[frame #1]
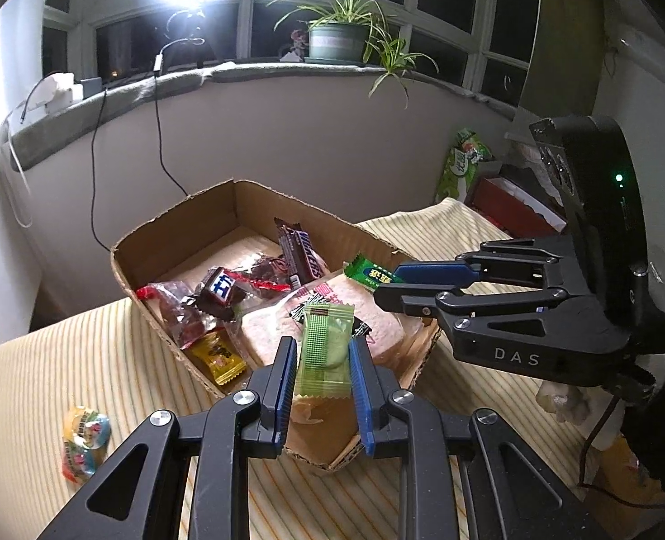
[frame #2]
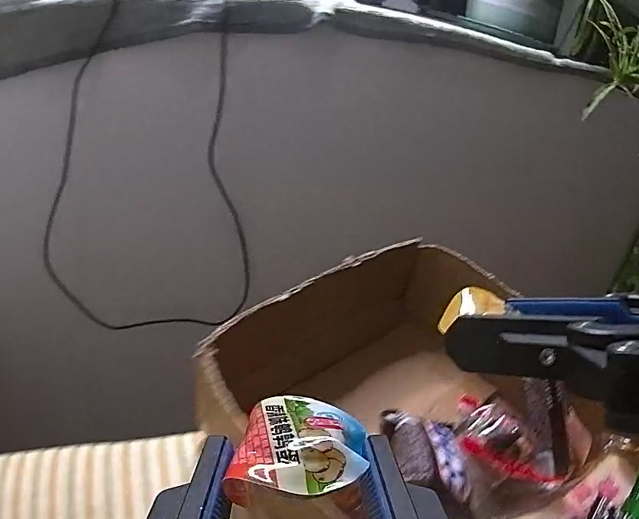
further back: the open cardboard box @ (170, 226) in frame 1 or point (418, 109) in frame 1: Point (418, 109) in frame 1.
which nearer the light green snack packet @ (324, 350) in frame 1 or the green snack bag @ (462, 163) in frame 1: The light green snack packet.
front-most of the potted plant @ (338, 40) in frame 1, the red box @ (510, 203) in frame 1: The potted plant.
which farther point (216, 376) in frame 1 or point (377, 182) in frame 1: Point (377, 182) in frame 1.
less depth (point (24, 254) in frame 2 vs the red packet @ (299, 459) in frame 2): The red packet @ (299, 459) in frame 2.
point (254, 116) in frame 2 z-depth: 449 millimetres.
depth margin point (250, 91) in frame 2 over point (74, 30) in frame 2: 90 millimetres.
